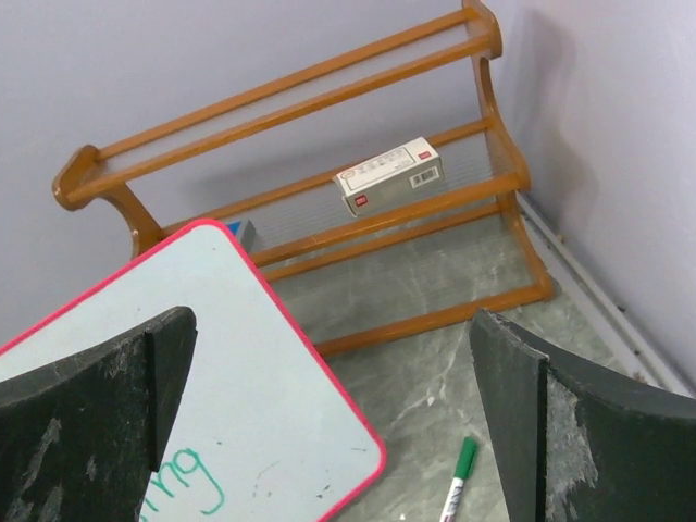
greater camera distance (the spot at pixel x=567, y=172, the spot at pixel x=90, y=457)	The spot at pixel x=567, y=172
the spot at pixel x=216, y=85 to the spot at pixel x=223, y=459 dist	485 millimetres
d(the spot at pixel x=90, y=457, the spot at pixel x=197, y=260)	355 millimetres
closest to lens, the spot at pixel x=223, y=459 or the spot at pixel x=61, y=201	The spot at pixel x=223, y=459
